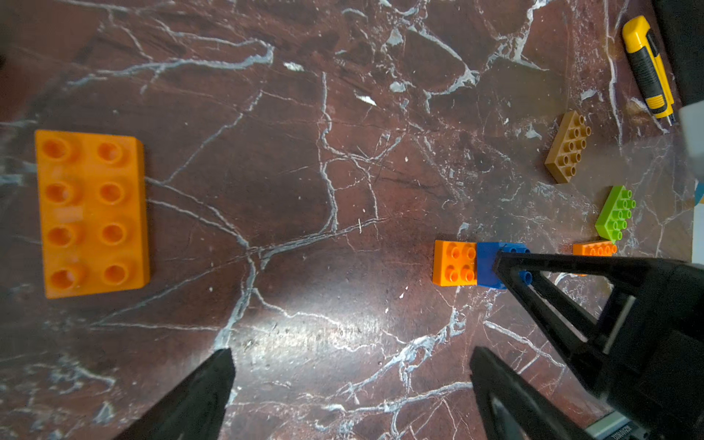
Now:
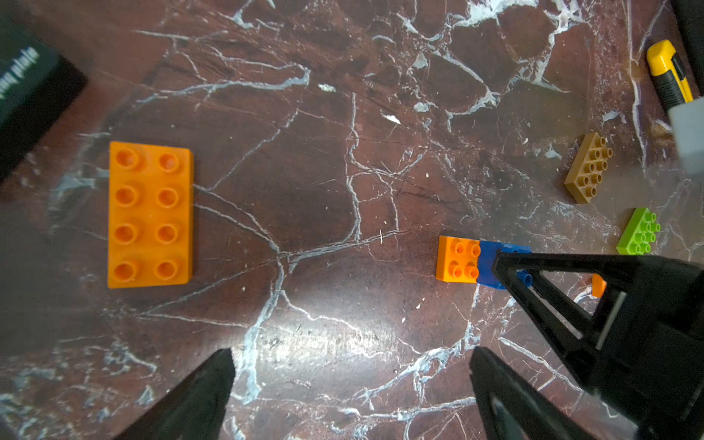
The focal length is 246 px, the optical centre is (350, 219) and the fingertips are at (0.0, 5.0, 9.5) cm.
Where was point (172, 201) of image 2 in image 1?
[117, 197]
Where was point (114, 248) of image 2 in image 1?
[50, 252]
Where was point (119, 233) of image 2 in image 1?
[54, 235]
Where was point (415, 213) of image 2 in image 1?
[395, 199]
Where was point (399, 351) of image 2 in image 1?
[384, 343]
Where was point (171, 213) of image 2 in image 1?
[117, 211]
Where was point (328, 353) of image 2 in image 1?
[308, 350]
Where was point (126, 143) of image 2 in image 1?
[55, 132]
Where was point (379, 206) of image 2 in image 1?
[356, 194]
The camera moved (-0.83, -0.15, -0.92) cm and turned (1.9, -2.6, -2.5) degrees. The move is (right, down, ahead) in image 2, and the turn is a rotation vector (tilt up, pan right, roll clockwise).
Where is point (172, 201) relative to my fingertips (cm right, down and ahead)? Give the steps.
Same point in image 1: (117, 197)
Lens distortion: small
With the camera's turn undone = (117, 197) rotated by (-1.9, 2.6, 2.5) degrees = (139, 196)
Shift in x = 139 - 172 = -33 px
Pixels from centre = 139 - 350 = -211 px
Depth = (focal length * move right - pixels from centre * move ahead) / shift = (246 * (-0.83) - (-211) * (-0.92)) / (-33) = (-204.18 - 194.12) / (-33) = -398.3 / (-33) = 12.1 cm
Right of the camera = (x - centre x) * depth / focal length = (172 - 350) * 12.1 / 246 = -8.8 cm
Down from the camera = (y - centre y) * depth / focal length = (201 - 219) * 12.1 / 246 = -0.9 cm
From the fingertips = (right, down, depth) - fingertips = (-8.8, -0.9, 12.1) - (0.0, 5.0, 9.5) = (-8.8, -5.9, 2.6) cm
Is that point where the fingertips would close? no
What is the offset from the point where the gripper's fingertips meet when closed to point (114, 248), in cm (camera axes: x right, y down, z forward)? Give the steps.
Same point in image 1: (50, 252)
Lens distortion: small
With the camera's turn undone = (50, 252) rotated by (-1.9, 2.6, 2.5) degrees = (74, 246)
Shift in x = 74 - 114 = -40 px
Pixels from centre = 74 - 350 = -276 px
Depth = (focal length * move right - pixels from centre * move ahead) / shift = (246 * (-0.83) - (-276) * (-0.92)) / (-40) = (-204.18 - 253.92) / (-40) = -458.1 / (-40) = 11.5 cm
Right of the camera = (x - centre x) * depth / focal length = (114 - 350) * 11.5 / 246 = -11.0 cm
Down from the camera = (y - centre y) * depth / focal length = (248 - 219) * 11.5 / 246 = 1.4 cm
From the fingertips = (right, down, depth) - fingertips = (-11.0, 1.4, 11.5) - (0.0, 5.0, 9.5) = (-11.0, -3.6, 2.0) cm
Is that point where the fingertips would close? no
